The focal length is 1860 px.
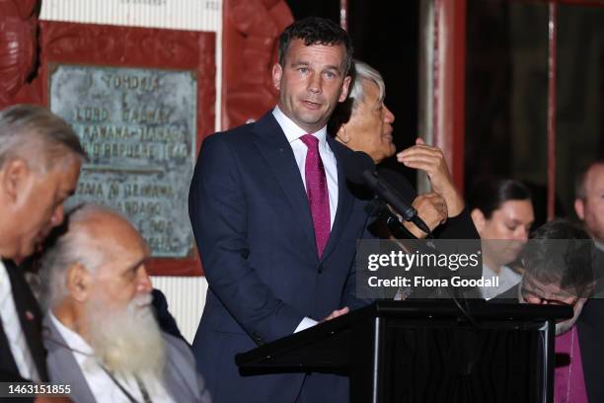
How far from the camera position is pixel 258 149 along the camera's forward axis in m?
6.18

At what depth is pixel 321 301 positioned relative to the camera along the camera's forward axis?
6.07 m

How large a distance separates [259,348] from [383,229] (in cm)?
146

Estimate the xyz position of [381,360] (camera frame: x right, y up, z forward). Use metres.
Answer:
(0.22, -0.44, 5.12)

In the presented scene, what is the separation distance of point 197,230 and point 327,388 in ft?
2.15

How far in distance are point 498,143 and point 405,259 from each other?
5442 millimetres

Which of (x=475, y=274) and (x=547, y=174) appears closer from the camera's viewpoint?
(x=475, y=274)

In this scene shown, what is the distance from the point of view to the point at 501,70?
11923 mm

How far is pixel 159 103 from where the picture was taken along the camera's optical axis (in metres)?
9.08

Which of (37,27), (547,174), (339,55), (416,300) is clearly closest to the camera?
(416,300)

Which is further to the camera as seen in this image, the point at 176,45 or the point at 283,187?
the point at 176,45

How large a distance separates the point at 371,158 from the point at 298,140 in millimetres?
409

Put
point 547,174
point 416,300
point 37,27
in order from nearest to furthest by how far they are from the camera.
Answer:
point 416,300, point 37,27, point 547,174

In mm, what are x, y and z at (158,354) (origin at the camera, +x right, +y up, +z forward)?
(-401, -425, 5198)

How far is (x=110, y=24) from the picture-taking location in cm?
896

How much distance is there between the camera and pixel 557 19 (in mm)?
11114

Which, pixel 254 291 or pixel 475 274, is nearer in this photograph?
pixel 254 291

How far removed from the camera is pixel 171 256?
9112 millimetres

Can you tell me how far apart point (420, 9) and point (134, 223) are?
237 centimetres

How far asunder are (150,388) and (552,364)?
3.97 feet

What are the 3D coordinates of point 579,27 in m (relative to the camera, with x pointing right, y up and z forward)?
(1.68, 1.05, 11.26)

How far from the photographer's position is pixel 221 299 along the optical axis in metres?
5.86

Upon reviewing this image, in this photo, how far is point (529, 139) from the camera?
11.8 m
